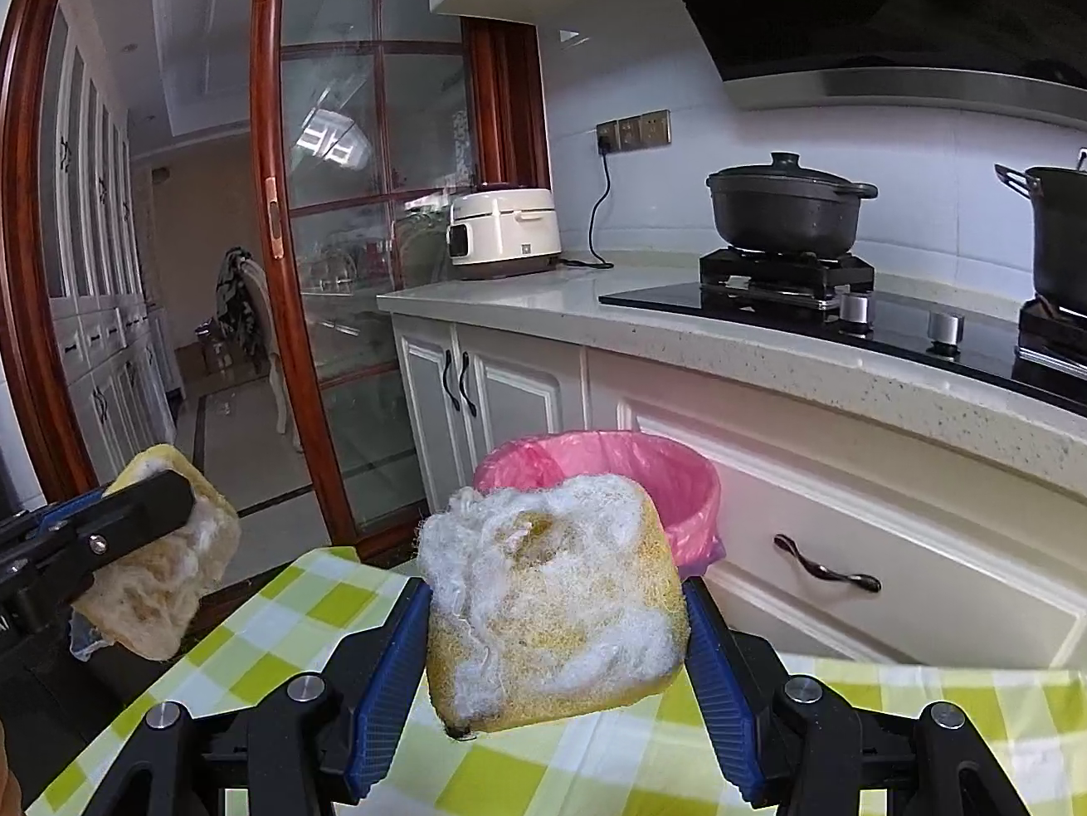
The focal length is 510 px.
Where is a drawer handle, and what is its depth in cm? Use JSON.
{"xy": [785, 543], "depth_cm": 49.4}
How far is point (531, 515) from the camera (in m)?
0.116
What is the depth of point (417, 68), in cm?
116.2
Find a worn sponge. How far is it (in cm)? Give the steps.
Position in the image: (559, 610)
Endpoints: (431, 615), (681, 588)
Size in pixels = sqrt((681 - 431)^2 + (615 - 588)^2) = 251 px
Physical size ≈ 5.7 cm
Depth = focal length * physical size / size in pixels = 510 * 5.7 / 251 = 11.6 cm
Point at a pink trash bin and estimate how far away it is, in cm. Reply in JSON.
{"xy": [679, 479], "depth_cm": 55.5}
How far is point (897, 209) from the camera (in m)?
0.695
